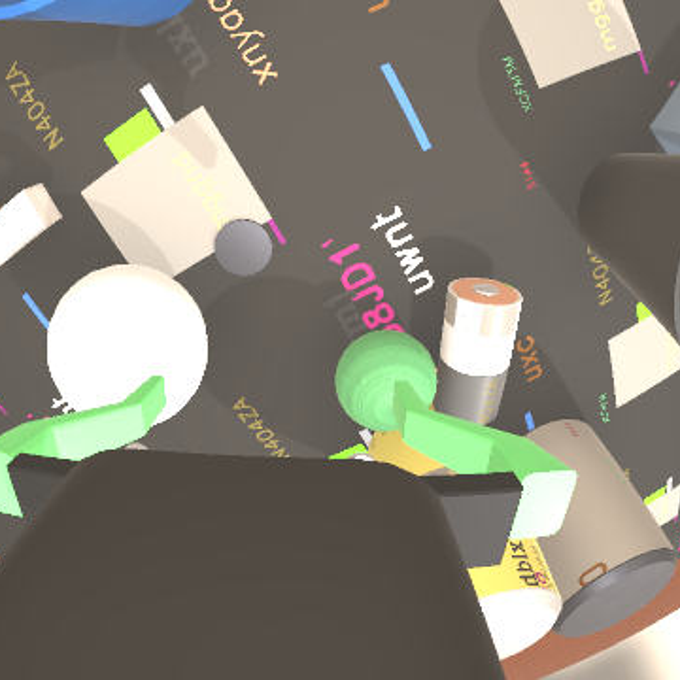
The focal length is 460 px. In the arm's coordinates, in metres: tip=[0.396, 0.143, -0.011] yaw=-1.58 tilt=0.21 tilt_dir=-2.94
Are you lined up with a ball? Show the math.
Ball: at (378, 373)
Where the gripper would land: (284, 281)
Gap right in the image ~ 0.037 m
Gap up in the image ~ -0.024 m
Image right, in the arm's axes = (cos(yaw), sin(yaw)) = (cos(-1.58), sin(-1.58)) = (-0.009, -1.000)
Image up, in the arm's axes = (-sin(yaw), cos(yaw)) = (1.000, -0.009)
Move = gap right * image right + gap up * image up = 0.037 * (-0.009, -1.000) + (-0.024) * (1.000, -0.009) = (-0.024, -0.037) m
Target = tip + move = (0.396, 0.143) + (-0.024, -0.037) = (0.372, 0.106) m
Distance to move = sqrt((-0.024)**2 + (-0.037)**2) = 0.044 m
Lined up (within 0.02 m)? 0.044 >= 0.02, so no
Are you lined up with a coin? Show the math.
Coin: at (242, 248)
Where the gripper would land: (284, 281)
Gap right in the image ~ -0.017 m
Gap up in the image ~ 0.016 m
Image right, in the arm's axes = (cos(yaw), sin(yaw)) = (cos(-1.58), sin(-1.58)) = (-0.009, -1.000)
Image up, in the arm's axes = (-sin(yaw), cos(yaw)) = (1.000, -0.009)
Move = gap right * image right + gap up * image up = -0.017 * (-0.009, -1.000) + 0.016 * (1.000, -0.009) = (0.016, 0.017) m
Target = tip + move = (0.396, 0.143) + (0.016, 0.017) = (0.412, 0.160) m
Distance to move = sqrt(0.016**2 + 0.017**2) = 0.023 m
Lined up (within 0.02 m)? 0.023 >= 0.02, so no
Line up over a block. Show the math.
Block: at (12, 227)
Where the gripper would land: (284, 281)
Gap right in the image ~ -0.118 m
Gap up in the image ~ 0.035 m
Image right, in the arm's axes = (cos(yaw), sin(yaw)) = (cos(-1.58), sin(-1.58)) = (-0.009, -1.000)
Image up, in the arm's axes = (-sin(yaw), cos(yaw)) = (1.000, -0.009)
Move = gap right * image right + gap up * image up = -0.118 * (-0.009, -1.000) + 0.035 * (1.000, -0.009) = (0.036, 0.118) m
Target = tip + move = (0.396, 0.143) + (0.036, 0.118) = (0.432, 0.261) m
Distance to move = sqrt(0.036**2 + 0.118**2) = 0.123 m
Lined up already (within 0.02 m)? 0.123 >= 0.02, so no
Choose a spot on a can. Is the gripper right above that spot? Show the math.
Can: at (599, 537)
Where the gripper would land: (284, 281)
Gap right in the image ~ 0.143 m
Gap up in the image ~ -0.085 m
Image right, in the arm's axes = (cos(yaw), sin(yaw)) = (cos(-1.58), sin(-1.58)) = (-0.009, -1.000)
Image up, in the arm's axes = (-sin(yaw), cos(yaw)) = (1.000, -0.009)
Move = gap right * image right + gap up * image up = 0.143 * (-0.009, -1.000) + (-0.085) * (1.000, -0.009) = (-0.086, -0.142) m
Target = tip + move = (0.396, 0.143) + (-0.086, -0.142) = (0.310, 0.001) m
Distance to move = sqrt((-0.086)**2 + (-0.142)**2) = 0.166 m
Lined up (within 0.02 m)? 0.166 >= 0.02, so no
